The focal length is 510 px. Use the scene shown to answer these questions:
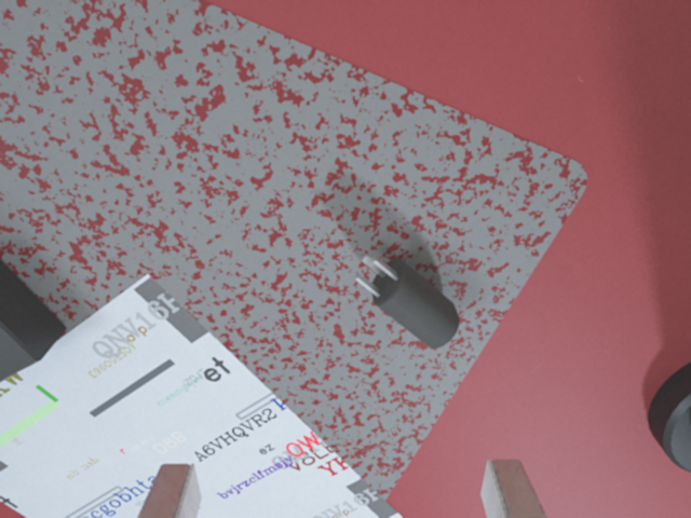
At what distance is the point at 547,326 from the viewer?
0.294m

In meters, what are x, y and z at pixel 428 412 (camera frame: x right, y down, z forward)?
(0.052, 0.097, 0.321)

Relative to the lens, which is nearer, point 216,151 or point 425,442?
point 216,151

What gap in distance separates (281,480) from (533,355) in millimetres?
187

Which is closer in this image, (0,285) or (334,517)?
(0,285)

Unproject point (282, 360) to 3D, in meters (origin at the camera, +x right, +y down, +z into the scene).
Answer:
(-0.037, 0.060, 0.300)

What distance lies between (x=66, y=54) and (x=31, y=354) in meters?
0.147

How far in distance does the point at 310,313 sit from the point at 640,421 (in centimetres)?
22.8

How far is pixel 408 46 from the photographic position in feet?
0.736

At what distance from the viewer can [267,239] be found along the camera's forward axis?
26.4 centimetres

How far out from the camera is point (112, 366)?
29.9 cm

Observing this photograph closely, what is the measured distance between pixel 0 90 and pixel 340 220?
166 millimetres

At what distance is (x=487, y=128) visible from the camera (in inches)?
9.49

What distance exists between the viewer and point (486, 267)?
0.275 meters

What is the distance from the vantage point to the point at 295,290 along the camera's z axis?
27.9 centimetres

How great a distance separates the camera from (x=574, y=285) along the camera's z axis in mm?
282

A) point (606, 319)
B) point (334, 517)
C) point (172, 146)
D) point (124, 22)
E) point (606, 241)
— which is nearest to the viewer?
point (124, 22)
